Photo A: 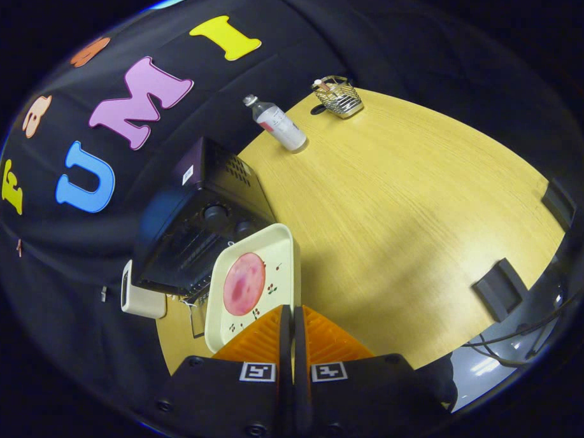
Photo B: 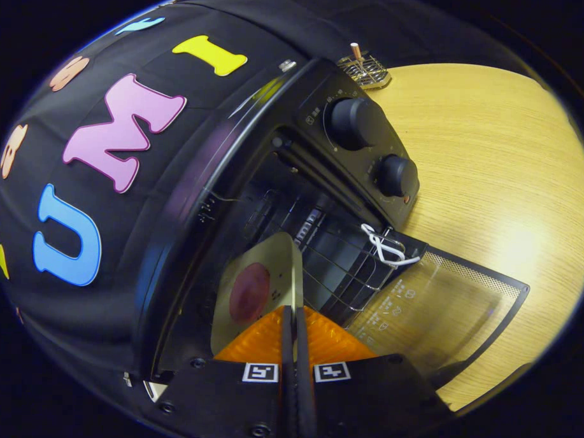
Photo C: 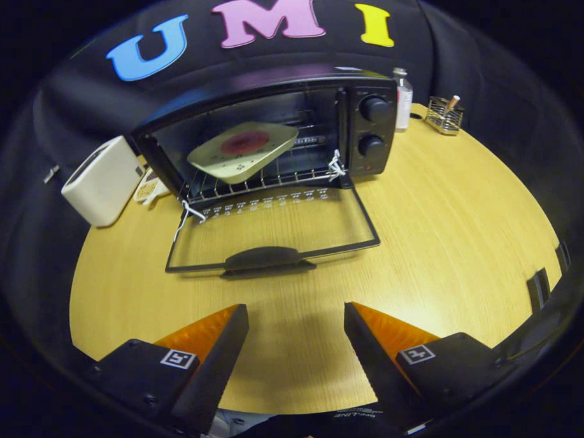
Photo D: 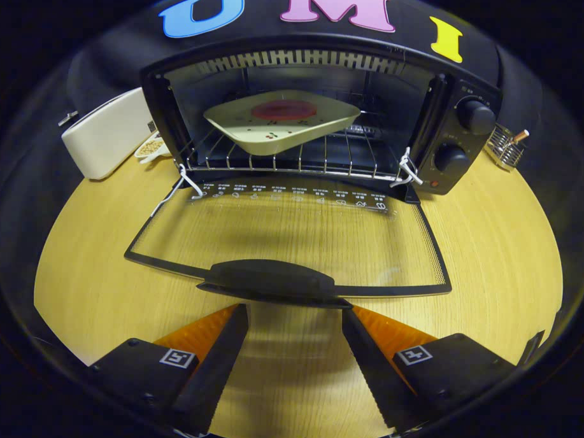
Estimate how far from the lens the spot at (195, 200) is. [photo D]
~241 mm.

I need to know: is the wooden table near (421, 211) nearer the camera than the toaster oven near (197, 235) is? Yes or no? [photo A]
Yes.

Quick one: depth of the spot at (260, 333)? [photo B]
~100 mm.

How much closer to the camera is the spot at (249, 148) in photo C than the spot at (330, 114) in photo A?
195 mm.

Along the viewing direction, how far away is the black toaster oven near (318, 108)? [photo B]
~95 mm.

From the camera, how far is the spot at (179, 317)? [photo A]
~502 mm.

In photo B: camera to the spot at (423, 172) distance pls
~217 mm.

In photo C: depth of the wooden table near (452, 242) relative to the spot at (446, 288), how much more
~37 mm.

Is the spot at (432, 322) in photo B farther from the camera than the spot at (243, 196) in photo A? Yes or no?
No.

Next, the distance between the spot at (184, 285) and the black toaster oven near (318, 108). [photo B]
~122 mm.

